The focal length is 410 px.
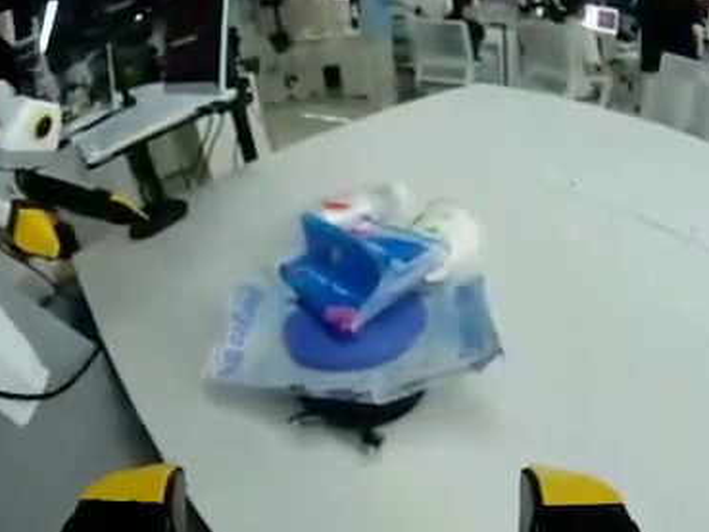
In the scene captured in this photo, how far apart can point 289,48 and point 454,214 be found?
5.071 metres

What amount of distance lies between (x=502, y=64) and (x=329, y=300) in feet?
11.080

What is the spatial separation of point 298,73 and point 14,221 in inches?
195.29

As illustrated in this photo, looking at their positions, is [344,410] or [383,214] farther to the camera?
[383,214]

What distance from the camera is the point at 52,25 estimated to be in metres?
2.892

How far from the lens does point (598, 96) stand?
2.196 m

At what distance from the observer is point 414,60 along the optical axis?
3.008m

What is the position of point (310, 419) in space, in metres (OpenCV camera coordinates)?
(-0.029, 0.103, 0.259)

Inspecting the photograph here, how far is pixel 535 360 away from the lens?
29.4 cm

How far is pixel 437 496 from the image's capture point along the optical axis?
0.217m

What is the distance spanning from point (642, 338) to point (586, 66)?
2.599 meters

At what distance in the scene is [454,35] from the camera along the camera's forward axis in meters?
2.594

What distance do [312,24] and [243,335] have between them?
527.8cm

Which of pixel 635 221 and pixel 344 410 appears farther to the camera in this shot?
pixel 635 221

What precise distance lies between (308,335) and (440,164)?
0.421m

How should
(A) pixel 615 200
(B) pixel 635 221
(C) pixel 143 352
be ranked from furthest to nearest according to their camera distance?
(A) pixel 615 200 > (B) pixel 635 221 > (C) pixel 143 352

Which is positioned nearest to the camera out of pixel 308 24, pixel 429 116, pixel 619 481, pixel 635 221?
pixel 619 481

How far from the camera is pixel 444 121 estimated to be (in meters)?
0.819

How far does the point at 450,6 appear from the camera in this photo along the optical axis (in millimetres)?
2672

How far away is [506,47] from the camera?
2896mm

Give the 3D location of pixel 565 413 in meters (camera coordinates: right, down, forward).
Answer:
(0.152, 0.103, 0.249)

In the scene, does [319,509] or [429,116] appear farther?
[429,116]

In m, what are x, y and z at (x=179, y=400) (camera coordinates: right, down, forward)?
(-0.144, 0.110, 0.301)
